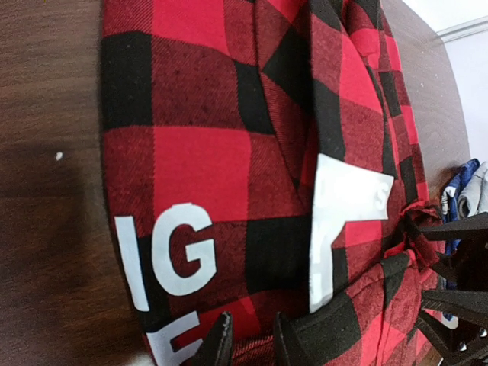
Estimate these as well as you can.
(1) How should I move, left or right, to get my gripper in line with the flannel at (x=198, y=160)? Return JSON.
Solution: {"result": "left"}
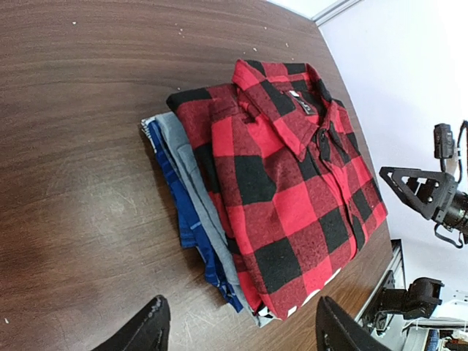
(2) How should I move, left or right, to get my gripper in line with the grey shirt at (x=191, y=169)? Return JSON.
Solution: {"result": "left"}
